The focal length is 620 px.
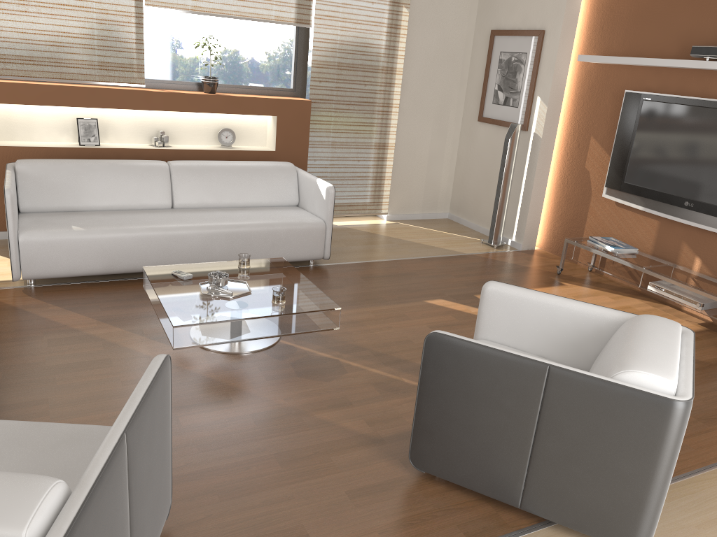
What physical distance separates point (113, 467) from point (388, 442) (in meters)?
1.50

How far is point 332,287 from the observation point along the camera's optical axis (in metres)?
4.55

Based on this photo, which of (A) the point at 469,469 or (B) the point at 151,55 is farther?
(B) the point at 151,55

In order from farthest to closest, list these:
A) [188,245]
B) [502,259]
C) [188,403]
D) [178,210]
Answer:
[502,259] > [178,210] > [188,245] > [188,403]

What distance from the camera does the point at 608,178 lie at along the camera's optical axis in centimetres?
521

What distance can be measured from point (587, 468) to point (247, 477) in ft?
4.17

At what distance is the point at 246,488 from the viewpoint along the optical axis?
238 centimetres

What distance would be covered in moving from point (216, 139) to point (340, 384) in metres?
3.29

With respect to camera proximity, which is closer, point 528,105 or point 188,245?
point 188,245

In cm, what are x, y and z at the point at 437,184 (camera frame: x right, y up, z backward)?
(87, 91, -679)

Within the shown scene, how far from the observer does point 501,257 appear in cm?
567

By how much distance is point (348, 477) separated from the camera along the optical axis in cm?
250

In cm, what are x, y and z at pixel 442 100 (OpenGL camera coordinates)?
(88, 175, -647)

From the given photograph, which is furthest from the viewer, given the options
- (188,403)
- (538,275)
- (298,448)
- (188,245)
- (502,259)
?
(502,259)

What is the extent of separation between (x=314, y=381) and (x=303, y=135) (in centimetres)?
317

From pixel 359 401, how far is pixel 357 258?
2321mm

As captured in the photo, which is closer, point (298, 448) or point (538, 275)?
point (298, 448)

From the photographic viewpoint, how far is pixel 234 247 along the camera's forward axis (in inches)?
179

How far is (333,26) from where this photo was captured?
5667mm

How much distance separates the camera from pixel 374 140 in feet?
20.4

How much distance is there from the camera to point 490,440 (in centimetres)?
231

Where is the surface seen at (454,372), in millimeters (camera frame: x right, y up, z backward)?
(358, -387, -2312)

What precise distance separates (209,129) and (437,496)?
419cm
